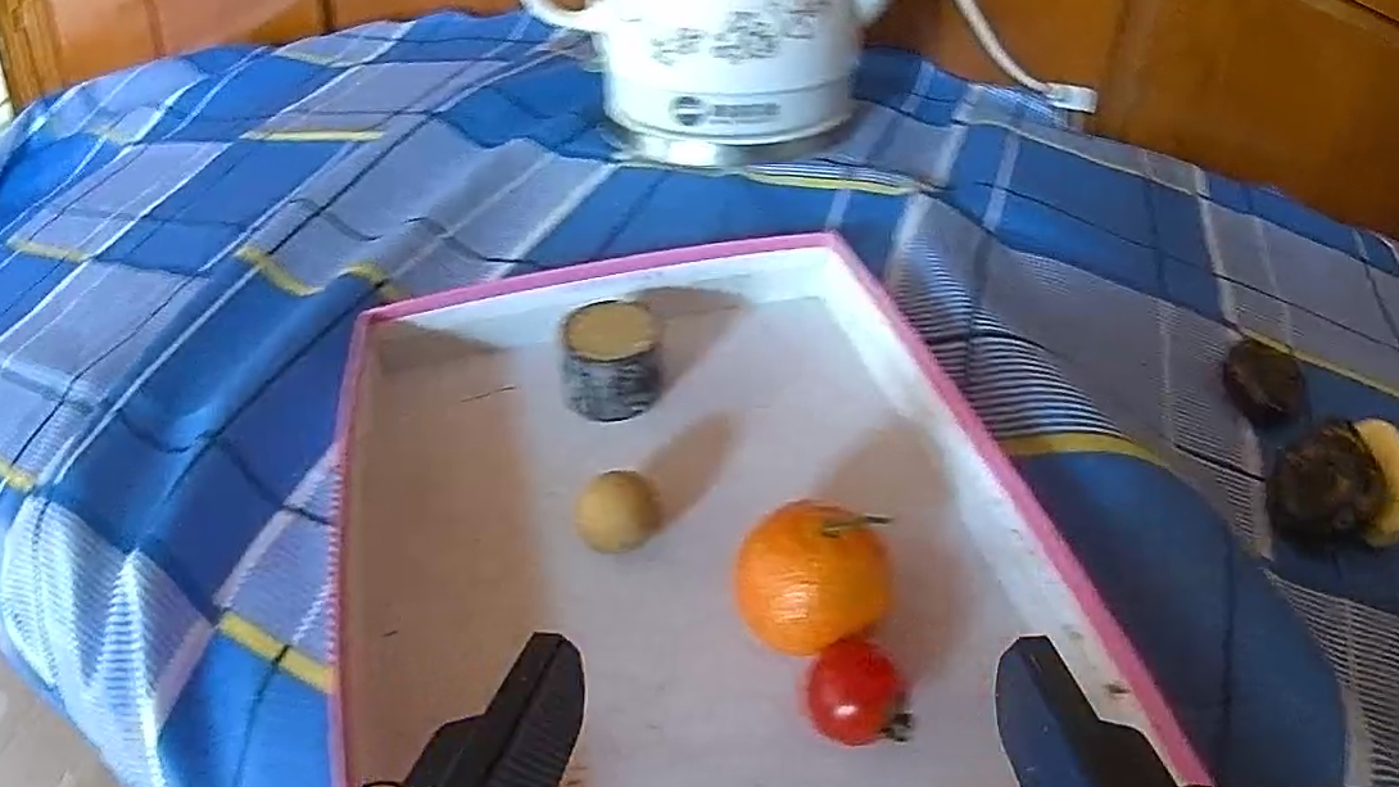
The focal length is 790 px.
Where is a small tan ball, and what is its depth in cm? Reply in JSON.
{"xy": [616, 510], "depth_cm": 21.7}
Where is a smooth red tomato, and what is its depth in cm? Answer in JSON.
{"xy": [856, 692], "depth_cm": 17.7}
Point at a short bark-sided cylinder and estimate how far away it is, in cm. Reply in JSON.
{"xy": [611, 361], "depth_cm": 25.2}
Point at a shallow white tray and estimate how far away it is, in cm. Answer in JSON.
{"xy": [351, 521], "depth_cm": 20.2}
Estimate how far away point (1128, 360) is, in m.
0.322
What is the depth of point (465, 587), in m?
0.216
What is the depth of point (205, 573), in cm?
20.4
